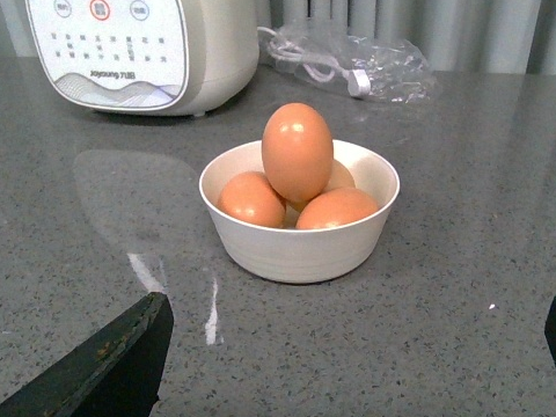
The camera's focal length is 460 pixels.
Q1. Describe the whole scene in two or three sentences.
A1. A white bowl holding several brown eggs, one of them standing up above the rest, is on a dark grey speckled counter. Behind it are a rounded white appliance with a control panel on the left and a white cable with a plug in a clear plastic bag. Dark gripper fingers show at the lower left and right edges, and light reflects off the counter.

Q2. Check which of the surface at (203, 163) and the surface at (315, 309) is farther from the camera.
A2. the surface at (203, 163)

Q3. I need to know which of the surface at (368, 264) and the surface at (265, 394) is farther from the camera.
A3. the surface at (368, 264)

Q4. Could you tell me how far apart the white bowl @ (299, 248) and the surface at (315, 309) really are? No need to be exact. Spell it out.
A4. thirty-six millimetres

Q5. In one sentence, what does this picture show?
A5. A white bowl of brown eggs sits on a dark speckled countertop, with a white appliance and a bagged white cable behind it.

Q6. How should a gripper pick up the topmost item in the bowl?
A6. Gently, with a light squeeze.

